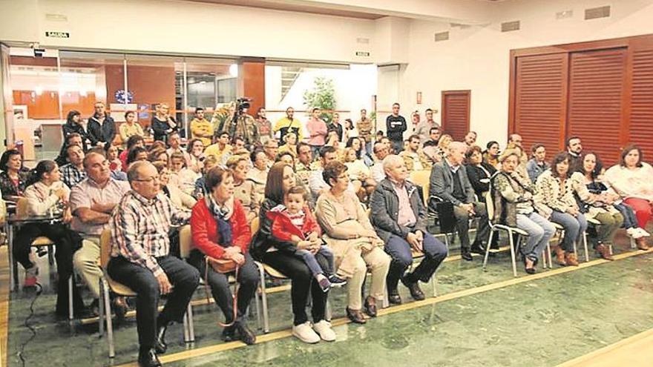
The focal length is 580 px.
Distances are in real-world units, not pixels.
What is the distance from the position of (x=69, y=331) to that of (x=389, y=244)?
2338mm

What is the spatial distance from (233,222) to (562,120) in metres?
7.87

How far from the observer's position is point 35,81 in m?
10.7

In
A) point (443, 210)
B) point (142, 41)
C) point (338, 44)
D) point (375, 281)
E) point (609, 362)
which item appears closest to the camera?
point (609, 362)

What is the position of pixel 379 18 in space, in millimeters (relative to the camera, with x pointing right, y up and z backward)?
(1207, 3747, -13086)

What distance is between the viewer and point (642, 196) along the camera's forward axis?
6574 millimetres

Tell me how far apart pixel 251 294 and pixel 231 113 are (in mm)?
6400

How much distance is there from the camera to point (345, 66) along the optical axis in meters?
13.7

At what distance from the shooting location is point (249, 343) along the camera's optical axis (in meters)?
3.71

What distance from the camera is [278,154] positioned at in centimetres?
609

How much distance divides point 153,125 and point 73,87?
2.53 meters

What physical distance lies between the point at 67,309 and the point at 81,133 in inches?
210

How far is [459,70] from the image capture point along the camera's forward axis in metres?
11.8

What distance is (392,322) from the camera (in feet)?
13.5

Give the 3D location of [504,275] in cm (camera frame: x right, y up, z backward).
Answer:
(165, -85, -534)

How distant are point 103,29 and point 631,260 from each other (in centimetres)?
914

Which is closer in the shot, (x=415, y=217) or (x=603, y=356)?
(x=603, y=356)

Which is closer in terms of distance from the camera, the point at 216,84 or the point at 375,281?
the point at 375,281

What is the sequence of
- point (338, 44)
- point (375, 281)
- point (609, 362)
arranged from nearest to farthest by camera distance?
point (609, 362) → point (375, 281) → point (338, 44)

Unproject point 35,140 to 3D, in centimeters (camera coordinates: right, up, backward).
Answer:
(-540, 80, -1066)

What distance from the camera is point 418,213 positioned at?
466 cm

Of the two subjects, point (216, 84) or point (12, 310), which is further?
point (216, 84)

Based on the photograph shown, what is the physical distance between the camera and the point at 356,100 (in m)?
15.5
